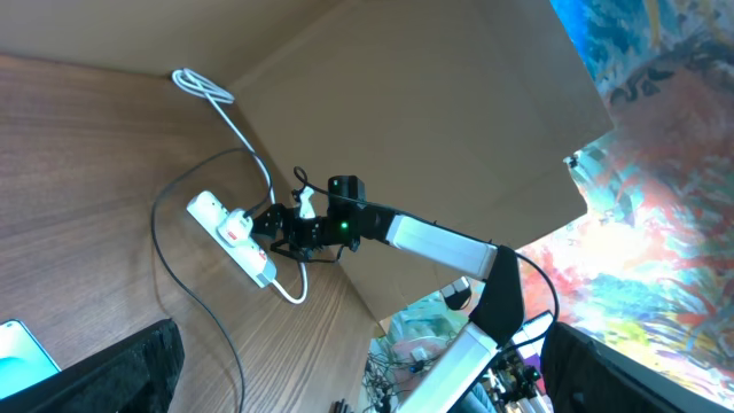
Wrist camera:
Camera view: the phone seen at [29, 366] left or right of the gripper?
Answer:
Pretty sure it's left.
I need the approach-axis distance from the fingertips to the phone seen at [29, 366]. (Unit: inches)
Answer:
Around 6.3 inches to go.
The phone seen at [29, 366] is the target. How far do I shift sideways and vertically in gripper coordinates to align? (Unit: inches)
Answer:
It's 11.9 inches left and 7.9 inches down.
